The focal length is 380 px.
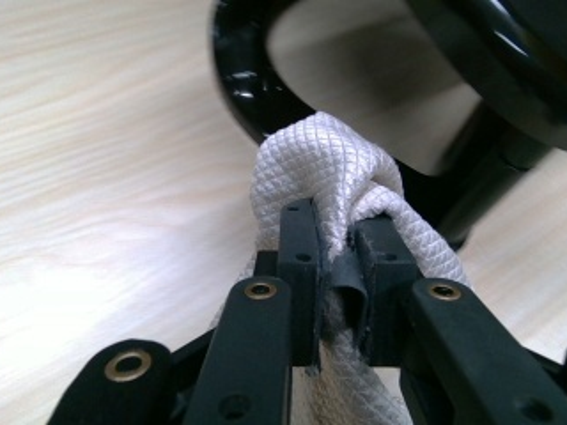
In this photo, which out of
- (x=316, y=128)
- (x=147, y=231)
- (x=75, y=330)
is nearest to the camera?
(x=316, y=128)

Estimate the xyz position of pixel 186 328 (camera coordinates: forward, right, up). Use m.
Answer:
(0.175, -0.044, -0.053)

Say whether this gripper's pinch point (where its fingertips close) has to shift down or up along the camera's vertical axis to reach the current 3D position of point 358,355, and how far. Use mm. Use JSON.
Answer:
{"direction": "down", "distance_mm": 26}

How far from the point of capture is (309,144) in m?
0.107

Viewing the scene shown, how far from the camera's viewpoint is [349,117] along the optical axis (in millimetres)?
248

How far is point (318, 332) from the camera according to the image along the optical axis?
83mm

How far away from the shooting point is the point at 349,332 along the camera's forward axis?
0.086m

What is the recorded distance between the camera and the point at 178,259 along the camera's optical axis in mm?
192

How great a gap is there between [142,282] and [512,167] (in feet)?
0.543

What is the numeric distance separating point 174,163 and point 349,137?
136 mm

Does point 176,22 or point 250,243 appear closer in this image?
point 250,243

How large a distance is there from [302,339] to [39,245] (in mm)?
165

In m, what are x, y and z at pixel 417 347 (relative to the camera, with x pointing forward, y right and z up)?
(0.074, 0.026, -0.026)

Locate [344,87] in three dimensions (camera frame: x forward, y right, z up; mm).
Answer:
(262, 42, 86)

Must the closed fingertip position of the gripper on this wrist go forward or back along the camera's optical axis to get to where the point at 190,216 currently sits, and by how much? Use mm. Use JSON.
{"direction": "forward", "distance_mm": 92}

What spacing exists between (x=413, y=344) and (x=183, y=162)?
176 millimetres

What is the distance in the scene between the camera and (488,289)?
19.8cm

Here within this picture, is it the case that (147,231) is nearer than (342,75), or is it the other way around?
(147,231)

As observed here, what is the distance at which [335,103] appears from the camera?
0.833 feet

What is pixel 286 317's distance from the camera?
0.213ft

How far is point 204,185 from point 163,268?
5.2 centimetres

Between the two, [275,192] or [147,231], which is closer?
[275,192]

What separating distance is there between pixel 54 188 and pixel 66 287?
58mm

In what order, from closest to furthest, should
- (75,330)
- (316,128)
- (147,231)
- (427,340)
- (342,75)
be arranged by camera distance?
(427,340) < (316,128) < (75,330) < (147,231) < (342,75)

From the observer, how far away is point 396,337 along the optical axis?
80 mm

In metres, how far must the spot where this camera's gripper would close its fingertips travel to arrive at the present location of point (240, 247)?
0.093

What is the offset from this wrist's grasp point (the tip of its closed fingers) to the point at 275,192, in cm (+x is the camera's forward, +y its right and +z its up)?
(0.8, -1.6, 1.3)
